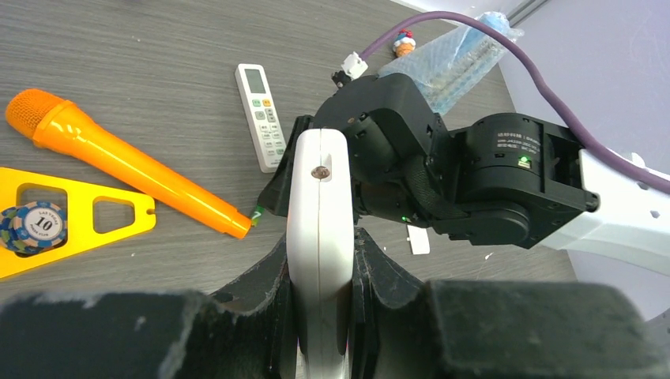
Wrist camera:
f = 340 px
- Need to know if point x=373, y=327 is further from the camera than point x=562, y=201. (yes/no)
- No
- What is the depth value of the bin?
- Can't see any bin
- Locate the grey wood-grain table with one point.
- x=143, y=47
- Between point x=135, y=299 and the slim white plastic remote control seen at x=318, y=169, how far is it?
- 2.6 inches
